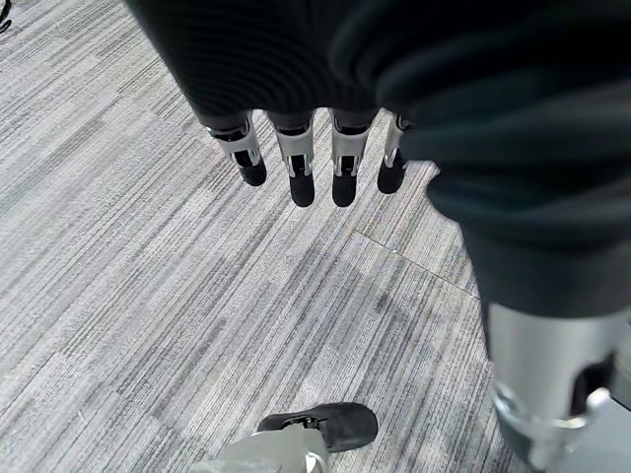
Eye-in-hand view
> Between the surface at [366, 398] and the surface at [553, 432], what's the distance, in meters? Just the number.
0.45
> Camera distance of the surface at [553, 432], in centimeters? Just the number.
9
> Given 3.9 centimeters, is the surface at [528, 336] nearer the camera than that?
Nope.
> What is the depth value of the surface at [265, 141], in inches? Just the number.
26
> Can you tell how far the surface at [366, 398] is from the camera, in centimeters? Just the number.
50
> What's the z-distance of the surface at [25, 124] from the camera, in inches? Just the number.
23
